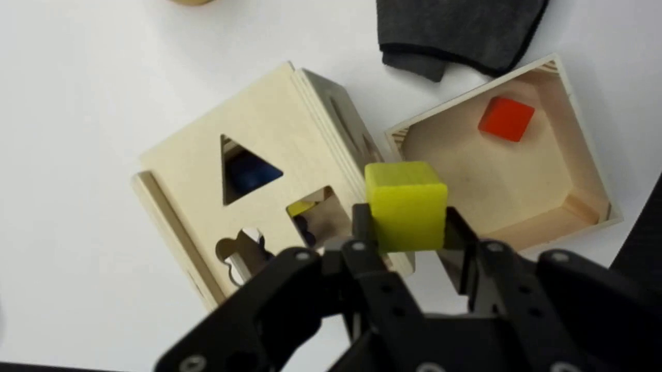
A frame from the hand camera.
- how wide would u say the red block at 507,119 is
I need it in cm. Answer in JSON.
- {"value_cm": 3.4}
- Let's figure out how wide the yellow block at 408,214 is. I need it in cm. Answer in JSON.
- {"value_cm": 3.1}
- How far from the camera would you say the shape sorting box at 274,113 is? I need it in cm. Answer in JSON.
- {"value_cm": 23.7}
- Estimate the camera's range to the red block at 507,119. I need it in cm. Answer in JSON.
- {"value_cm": 29.9}
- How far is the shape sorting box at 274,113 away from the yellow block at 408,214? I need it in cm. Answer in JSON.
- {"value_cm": 12.0}
